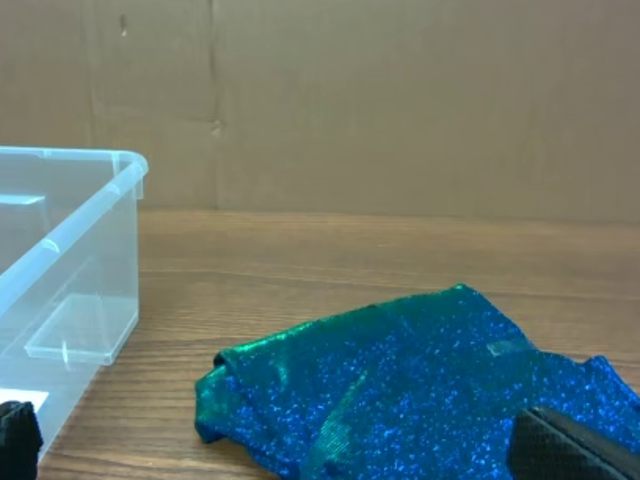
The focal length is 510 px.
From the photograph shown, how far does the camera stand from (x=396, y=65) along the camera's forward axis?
0.572 meters

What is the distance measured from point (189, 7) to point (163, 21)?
0.032 meters

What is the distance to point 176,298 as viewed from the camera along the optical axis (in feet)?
1.473

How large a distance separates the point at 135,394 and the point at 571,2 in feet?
1.854

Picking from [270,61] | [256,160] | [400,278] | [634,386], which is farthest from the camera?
[256,160]

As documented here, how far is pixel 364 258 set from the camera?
1.763 feet

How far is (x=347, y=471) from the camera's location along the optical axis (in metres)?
0.268

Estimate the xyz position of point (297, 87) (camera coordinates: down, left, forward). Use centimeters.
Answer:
(-17.4, 2.7, 57.9)

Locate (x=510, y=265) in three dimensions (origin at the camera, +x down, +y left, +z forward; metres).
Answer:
(0.026, -0.192, 0.536)

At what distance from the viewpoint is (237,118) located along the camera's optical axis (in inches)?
23.37

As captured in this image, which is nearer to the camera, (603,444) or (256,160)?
(603,444)

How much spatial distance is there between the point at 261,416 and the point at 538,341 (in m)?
0.246

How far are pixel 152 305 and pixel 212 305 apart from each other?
2.08 inches

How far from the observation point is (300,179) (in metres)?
0.626

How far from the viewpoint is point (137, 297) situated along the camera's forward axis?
0.408 meters

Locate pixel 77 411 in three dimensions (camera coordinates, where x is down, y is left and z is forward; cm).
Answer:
(11.5, 16.2, 32.4)

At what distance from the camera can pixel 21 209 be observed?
0.386 m

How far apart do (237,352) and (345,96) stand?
0.354m

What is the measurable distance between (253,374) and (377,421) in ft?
0.267

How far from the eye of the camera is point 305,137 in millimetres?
604

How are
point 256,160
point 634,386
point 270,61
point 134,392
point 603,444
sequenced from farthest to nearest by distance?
1. point 256,160
2. point 270,61
3. point 634,386
4. point 134,392
5. point 603,444

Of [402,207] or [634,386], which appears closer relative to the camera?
[634,386]

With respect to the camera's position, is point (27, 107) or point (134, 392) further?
point (27, 107)
